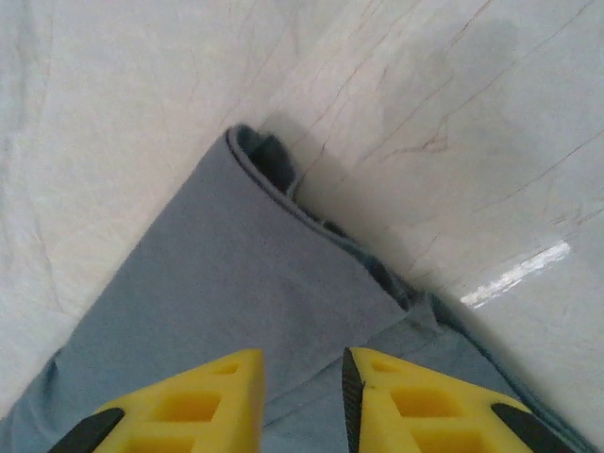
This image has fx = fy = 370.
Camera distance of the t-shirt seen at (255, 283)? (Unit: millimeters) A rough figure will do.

149 millimeters

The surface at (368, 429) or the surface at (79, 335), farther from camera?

the surface at (79, 335)

